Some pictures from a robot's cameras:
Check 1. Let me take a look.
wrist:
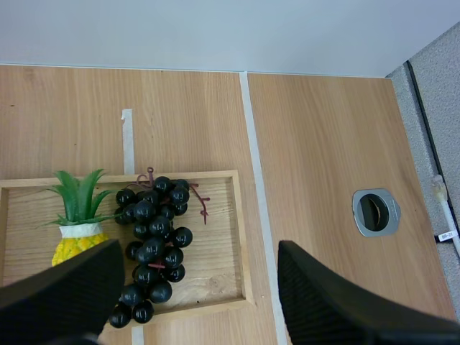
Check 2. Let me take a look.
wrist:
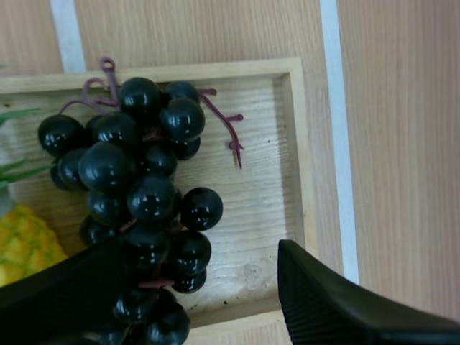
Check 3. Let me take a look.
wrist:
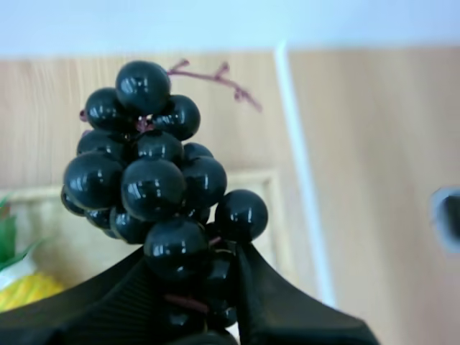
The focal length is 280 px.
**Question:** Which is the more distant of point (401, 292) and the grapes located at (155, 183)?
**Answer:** point (401, 292)

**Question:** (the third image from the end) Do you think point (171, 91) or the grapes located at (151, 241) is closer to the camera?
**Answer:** the grapes located at (151, 241)

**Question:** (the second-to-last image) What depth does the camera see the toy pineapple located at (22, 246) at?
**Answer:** 11.9 cm

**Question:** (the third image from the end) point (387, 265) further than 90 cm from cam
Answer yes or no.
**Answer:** no

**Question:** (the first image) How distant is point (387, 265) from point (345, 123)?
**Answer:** 21.6 cm

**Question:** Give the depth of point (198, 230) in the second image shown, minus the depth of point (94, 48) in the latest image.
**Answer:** -15.5 cm

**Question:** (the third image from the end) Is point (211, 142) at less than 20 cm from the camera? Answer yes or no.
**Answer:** no

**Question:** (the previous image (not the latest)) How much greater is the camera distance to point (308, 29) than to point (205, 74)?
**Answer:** 3.0 cm

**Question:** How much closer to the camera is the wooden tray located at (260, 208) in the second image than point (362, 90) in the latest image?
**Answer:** 14.5 cm

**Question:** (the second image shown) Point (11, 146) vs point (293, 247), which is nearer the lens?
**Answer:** point (293, 247)

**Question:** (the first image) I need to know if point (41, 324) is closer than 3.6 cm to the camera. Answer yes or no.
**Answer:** no

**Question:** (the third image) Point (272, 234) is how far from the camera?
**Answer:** 26.9 cm

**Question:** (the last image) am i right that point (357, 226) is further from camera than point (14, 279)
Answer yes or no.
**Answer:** yes

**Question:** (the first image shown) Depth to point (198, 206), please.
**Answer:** 34.2 cm

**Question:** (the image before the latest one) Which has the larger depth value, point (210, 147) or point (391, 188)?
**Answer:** point (391, 188)

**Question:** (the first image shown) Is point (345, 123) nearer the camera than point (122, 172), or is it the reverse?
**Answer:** point (122, 172)

